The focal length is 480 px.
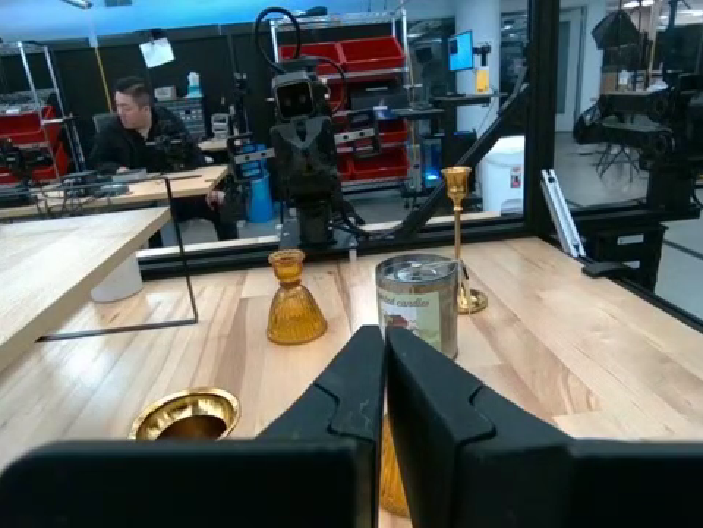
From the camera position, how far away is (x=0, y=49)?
3.994 m

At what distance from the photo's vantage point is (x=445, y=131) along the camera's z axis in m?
4.185

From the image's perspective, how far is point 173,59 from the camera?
445.4 centimetres

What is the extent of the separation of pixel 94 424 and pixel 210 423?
0.427 ft

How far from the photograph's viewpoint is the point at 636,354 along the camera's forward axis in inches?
17.29

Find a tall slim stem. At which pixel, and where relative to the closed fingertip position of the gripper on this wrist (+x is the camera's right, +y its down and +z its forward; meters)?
(457, 241), offset (0.111, -0.046, 0.425)

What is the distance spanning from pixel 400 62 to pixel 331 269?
400.6 centimetres

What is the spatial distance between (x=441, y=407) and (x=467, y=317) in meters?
0.485

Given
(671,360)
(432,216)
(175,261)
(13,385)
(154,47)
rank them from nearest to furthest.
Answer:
(671,360), (13,385), (175,261), (432,216), (154,47)

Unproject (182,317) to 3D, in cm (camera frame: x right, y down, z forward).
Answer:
(-21.7, 6.9, 60.2)

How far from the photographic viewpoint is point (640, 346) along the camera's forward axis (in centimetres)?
45.0

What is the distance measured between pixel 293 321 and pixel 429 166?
14.025ft

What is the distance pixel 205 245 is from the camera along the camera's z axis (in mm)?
838

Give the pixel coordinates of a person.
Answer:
(147, 135)

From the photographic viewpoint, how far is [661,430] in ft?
1.129

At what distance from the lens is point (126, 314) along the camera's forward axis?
0.625 m

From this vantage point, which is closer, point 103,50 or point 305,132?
point 305,132

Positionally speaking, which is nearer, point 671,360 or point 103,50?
point 671,360

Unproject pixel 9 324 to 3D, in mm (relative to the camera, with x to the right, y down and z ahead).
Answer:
(-188, 33, 253)
